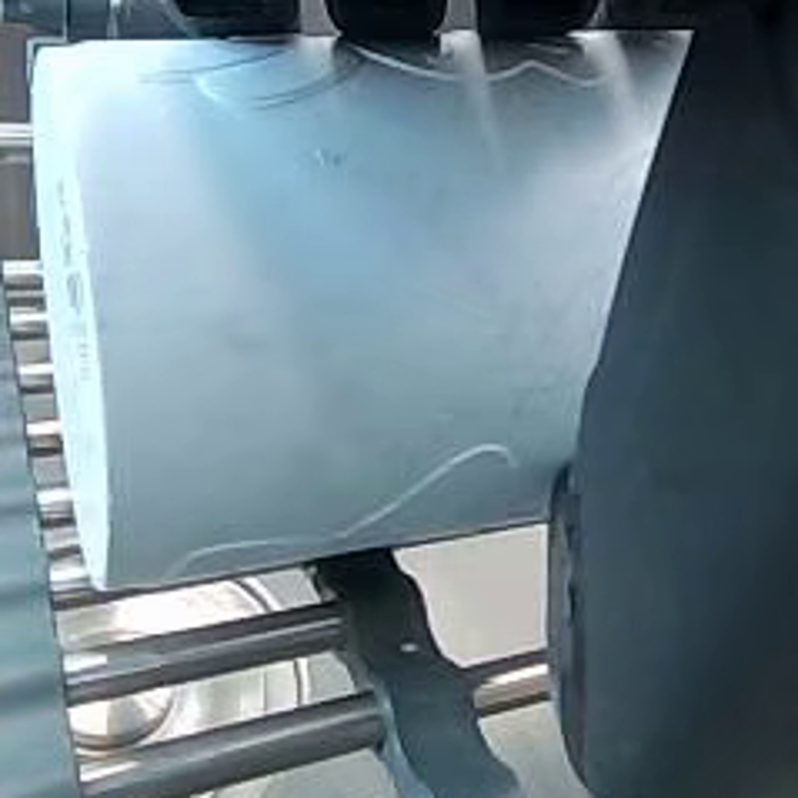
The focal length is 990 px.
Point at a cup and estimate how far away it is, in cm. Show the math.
Location: (308, 298)
Endpoints: (359, 53), (376, 546)
Apparent span = sqrt((376 - 359)^2 + (546 - 53)^2) = 493 px
Physical span: about 5.0 cm
Depth = focal length * physical span / apparent span = 990 * 5.0 / 493 = 10.0 cm
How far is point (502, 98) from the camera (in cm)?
10.0
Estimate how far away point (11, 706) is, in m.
0.094
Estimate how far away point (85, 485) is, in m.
0.102
